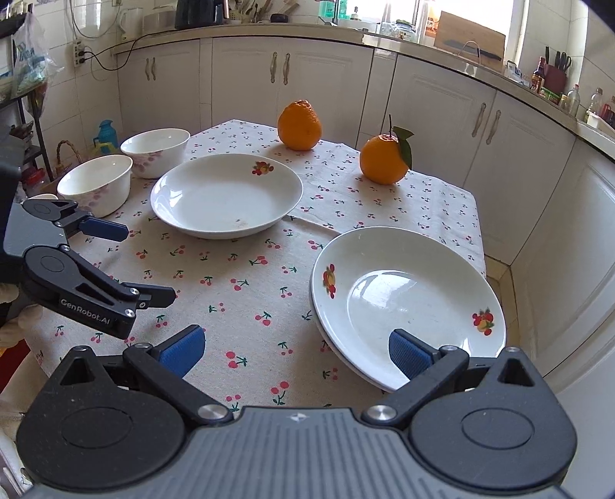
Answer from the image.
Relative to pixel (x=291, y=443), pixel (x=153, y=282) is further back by 19.9 cm.
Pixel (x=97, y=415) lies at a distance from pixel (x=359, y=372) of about 13.9 cm.
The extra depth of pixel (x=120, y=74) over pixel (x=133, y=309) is 110.2 cm.
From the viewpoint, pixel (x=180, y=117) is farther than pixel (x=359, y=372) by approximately 118.0 cm.
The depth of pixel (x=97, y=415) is 4.5 cm.
